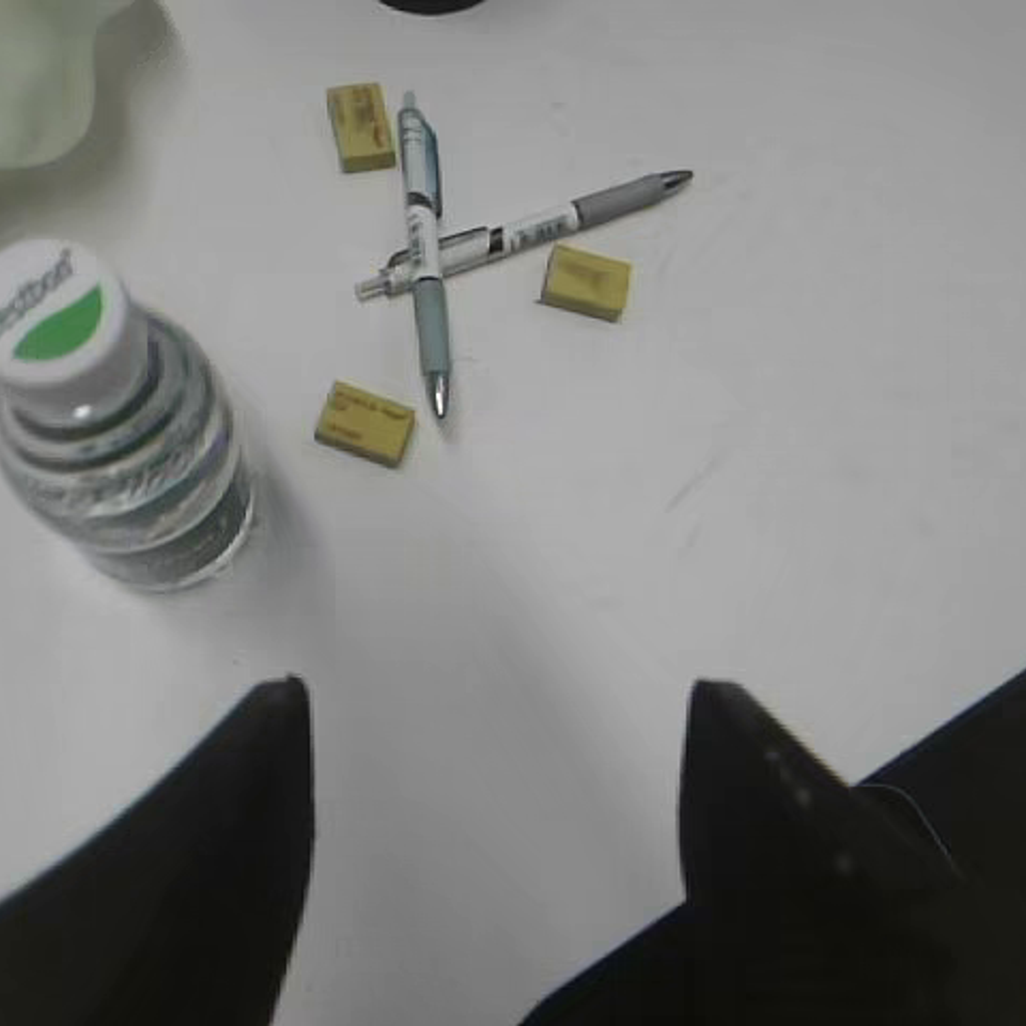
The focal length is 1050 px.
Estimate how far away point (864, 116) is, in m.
0.45
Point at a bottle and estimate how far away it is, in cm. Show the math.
Position in the image: (114, 437)
Endpoints: (27, 506), (178, 328)
Apparent size = sqrt((178 - 27)**2 + (506 - 328)**2) = 233 px
Physical size ~ 5.7 cm
Depth = focal length * physical size / apparent size = 1050 * 5.7 / 233 = 25.7 cm
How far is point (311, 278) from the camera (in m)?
0.40
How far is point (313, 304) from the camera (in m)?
0.40
